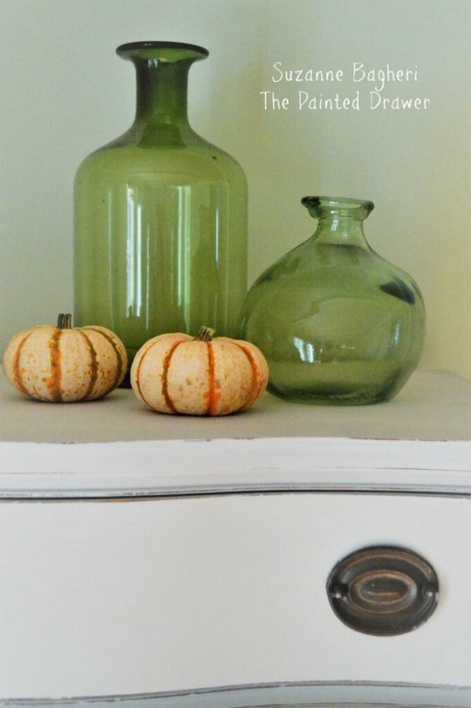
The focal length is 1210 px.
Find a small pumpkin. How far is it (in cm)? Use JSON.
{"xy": [199, 374], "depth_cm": 73.4}
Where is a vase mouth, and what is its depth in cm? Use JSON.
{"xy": [161, 51], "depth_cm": 85.7}
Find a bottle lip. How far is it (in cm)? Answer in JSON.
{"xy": [160, 46], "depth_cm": 85.0}
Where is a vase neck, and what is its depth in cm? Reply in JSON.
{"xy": [161, 80], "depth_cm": 86.9}
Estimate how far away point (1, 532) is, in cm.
69.0
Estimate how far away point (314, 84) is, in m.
0.995
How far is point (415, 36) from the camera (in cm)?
99.4
